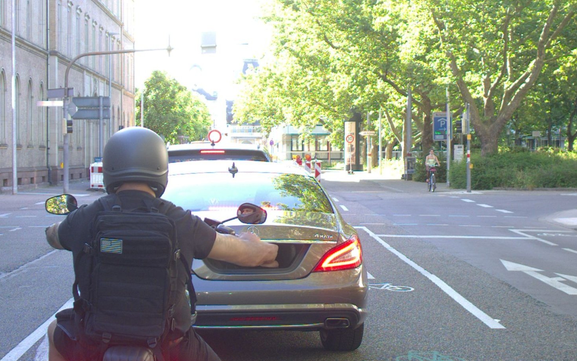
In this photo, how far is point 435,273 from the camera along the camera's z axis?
56.3 feet

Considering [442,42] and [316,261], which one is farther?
[442,42]

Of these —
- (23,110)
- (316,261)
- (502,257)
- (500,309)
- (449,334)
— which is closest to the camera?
(316,261)

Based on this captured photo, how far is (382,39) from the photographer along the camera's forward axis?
70.9m

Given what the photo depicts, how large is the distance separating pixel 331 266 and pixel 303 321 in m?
0.45

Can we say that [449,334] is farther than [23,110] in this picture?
No

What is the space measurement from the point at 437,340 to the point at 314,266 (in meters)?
2.29

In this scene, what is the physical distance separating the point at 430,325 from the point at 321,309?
3.06 metres

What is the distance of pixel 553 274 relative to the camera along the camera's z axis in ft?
56.6

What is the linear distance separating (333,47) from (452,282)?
203ft

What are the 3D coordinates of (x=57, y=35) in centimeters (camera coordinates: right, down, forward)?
(-1025, -641, 6003)

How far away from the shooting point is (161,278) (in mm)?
4873

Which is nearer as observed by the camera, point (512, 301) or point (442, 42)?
point (512, 301)

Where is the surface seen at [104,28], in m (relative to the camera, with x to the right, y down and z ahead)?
(-10.13, -8.33, 74.54)

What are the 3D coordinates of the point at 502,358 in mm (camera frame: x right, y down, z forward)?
(1595, 1316, 10180)

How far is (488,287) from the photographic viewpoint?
1555cm

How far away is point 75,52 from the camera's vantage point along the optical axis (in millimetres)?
63572

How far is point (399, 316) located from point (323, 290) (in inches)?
140

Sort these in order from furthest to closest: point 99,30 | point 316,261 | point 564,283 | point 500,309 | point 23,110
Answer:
point 99,30
point 23,110
point 564,283
point 500,309
point 316,261

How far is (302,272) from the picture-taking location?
30.3 ft

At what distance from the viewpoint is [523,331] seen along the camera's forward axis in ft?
38.4

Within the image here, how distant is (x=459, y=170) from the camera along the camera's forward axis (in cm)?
6109

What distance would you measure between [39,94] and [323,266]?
47.2m
